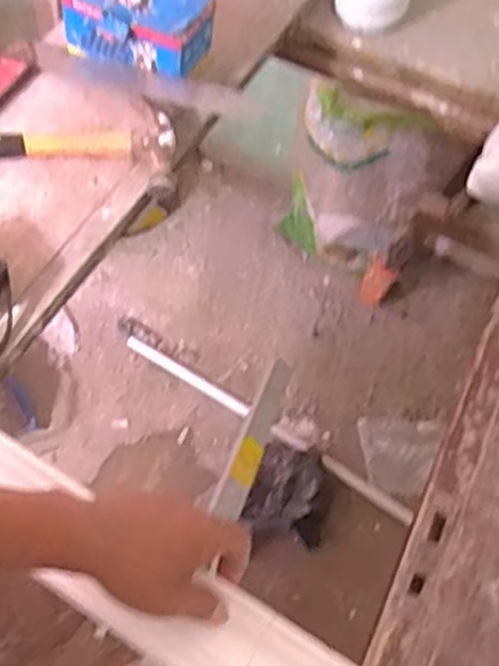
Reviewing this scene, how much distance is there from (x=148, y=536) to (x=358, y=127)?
4.041ft

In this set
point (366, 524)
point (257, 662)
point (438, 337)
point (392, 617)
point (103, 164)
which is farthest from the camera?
point (438, 337)

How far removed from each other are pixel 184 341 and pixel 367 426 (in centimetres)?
41.9

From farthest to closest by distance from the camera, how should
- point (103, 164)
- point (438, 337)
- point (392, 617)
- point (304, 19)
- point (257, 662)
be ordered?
point (438, 337) → point (304, 19) → point (103, 164) → point (392, 617) → point (257, 662)

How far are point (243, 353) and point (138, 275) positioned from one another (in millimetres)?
302

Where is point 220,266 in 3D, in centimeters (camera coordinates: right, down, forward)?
(-7.1, -14.8, 165.9)

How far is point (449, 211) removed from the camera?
4.579 feet

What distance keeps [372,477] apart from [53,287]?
0.96 meters

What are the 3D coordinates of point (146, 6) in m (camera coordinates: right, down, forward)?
(-0.103, -0.317, 0.718)

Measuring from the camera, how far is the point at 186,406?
4.830 ft

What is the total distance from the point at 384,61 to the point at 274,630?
0.67m

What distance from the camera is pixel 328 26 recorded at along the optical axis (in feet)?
2.92

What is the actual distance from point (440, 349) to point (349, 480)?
1.280ft

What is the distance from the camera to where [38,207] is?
67.2 centimetres

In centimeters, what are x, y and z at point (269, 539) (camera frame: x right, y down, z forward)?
(3.4, 38.4, 133.8)

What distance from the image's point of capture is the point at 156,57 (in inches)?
29.05

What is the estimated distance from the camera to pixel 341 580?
1364 millimetres

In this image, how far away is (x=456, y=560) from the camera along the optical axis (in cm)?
65.1

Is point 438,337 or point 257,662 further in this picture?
point 438,337

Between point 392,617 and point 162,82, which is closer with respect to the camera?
point 392,617

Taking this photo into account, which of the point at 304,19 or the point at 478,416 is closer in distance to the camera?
the point at 478,416

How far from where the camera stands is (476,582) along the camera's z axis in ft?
2.10

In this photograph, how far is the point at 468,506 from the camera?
2.264 feet
